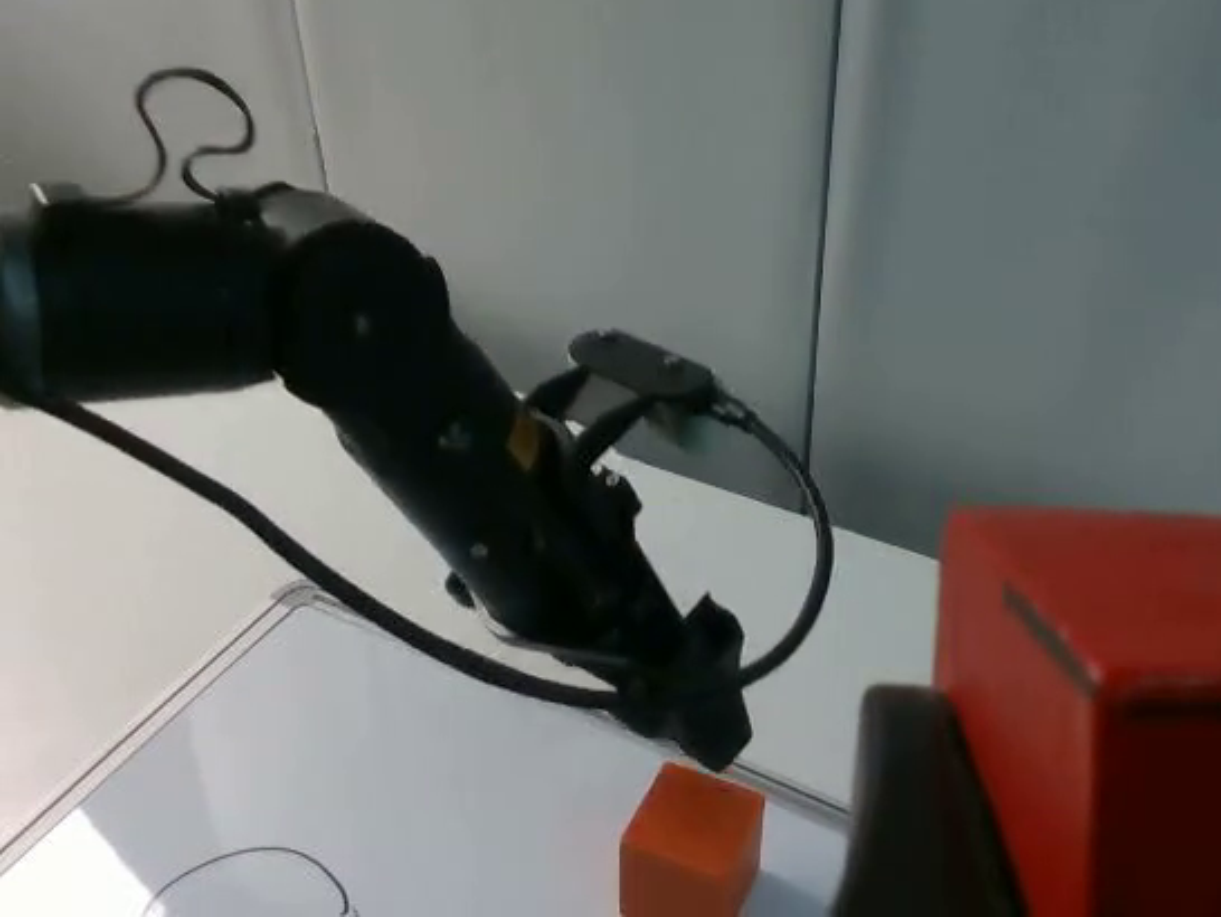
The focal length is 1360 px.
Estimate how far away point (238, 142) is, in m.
1.033
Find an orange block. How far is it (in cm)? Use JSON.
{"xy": [694, 833], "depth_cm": 58.8}
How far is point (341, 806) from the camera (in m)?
0.662
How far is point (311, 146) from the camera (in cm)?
99.6
